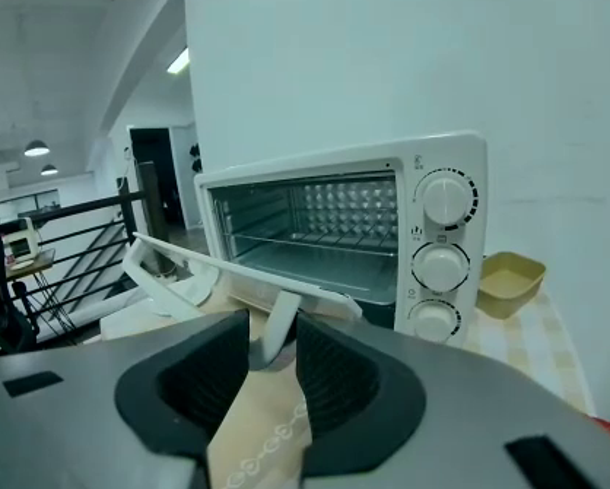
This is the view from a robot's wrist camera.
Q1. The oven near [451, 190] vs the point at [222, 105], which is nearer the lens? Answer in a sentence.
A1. In the comparison between the oven near [451, 190] and the point at [222, 105], the closer to the camera is the oven near [451, 190].

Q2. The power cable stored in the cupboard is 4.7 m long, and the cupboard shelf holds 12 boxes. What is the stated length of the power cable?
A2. 4.7 m

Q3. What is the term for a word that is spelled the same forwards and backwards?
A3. Such a word is called a palindrome.

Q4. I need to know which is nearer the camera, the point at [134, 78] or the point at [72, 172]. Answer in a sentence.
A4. Comparing how far the point at [134, 78] and the point at [72, 172] are from the camera, the nearer is the point at [134, 78].

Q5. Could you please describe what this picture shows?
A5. A gripper with two dark fingers faces a white toaster oven whose door is open, with a yellowish container to its right and a railing in the background to the left.

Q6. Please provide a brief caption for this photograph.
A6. Gripper before an open toaster oven

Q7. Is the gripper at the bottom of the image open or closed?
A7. The gripper appears to be partly open, with a gap between its fingers.

